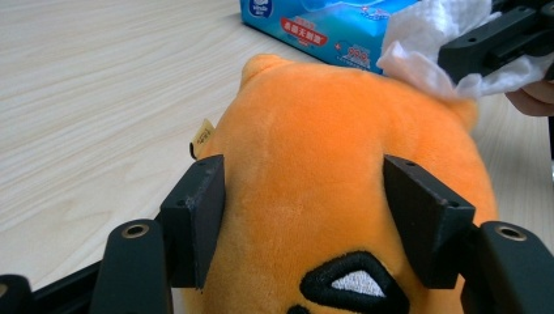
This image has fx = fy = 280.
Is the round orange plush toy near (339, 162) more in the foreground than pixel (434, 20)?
yes
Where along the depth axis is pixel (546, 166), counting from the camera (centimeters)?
~25.5 cm
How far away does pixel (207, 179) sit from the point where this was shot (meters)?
~0.078 m
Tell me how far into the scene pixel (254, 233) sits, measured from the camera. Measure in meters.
~0.082 m
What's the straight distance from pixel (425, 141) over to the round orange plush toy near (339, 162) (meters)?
~0.034 m
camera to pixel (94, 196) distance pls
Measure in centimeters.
~16.3 cm
